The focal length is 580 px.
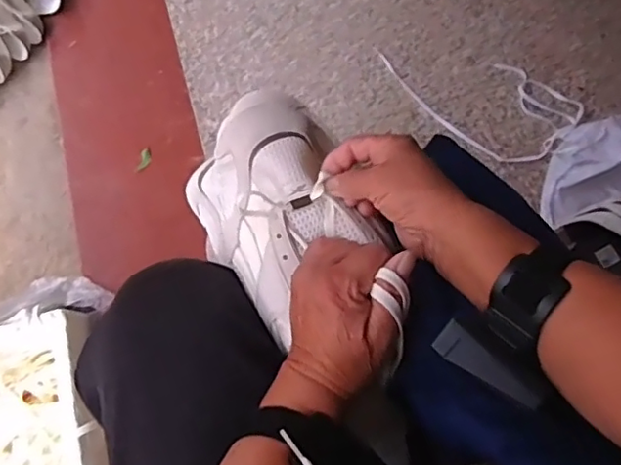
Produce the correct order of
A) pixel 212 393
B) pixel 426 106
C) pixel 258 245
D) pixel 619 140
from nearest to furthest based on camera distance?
1. pixel 212 393
2. pixel 258 245
3. pixel 619 140
4. pixel 426 106

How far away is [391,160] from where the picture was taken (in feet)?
1.357

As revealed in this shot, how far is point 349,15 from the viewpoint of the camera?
40.12 inches

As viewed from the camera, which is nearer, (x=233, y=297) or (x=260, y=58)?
(x=233, y=297)

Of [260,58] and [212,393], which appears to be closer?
[212,393]

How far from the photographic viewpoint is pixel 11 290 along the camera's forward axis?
902mm

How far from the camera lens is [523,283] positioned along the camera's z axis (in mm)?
354

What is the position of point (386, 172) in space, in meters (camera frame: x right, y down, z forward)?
(0.054, -0.044, 0.407)

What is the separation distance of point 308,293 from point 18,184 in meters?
0.749

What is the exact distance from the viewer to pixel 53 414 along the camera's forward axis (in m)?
0.741

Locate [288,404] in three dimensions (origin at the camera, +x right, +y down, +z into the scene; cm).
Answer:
(-1.3, 10.6, 38.3)

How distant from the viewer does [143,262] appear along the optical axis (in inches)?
34.64

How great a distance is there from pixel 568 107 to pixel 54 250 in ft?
2.831

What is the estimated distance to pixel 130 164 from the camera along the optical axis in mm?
929

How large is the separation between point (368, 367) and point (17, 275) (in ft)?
2.370

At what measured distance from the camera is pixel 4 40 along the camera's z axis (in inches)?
37.57

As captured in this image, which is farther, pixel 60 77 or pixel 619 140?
pixel 60 77

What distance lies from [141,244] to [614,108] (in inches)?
31.41

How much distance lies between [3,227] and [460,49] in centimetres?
82.1

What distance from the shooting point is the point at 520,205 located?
498 millimetres

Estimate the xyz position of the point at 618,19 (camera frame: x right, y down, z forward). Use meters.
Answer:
(0.568, -0.395, 1.013)

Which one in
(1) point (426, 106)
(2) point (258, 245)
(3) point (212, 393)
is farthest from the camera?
(1) point (426, 106)

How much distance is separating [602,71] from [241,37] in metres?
0.638
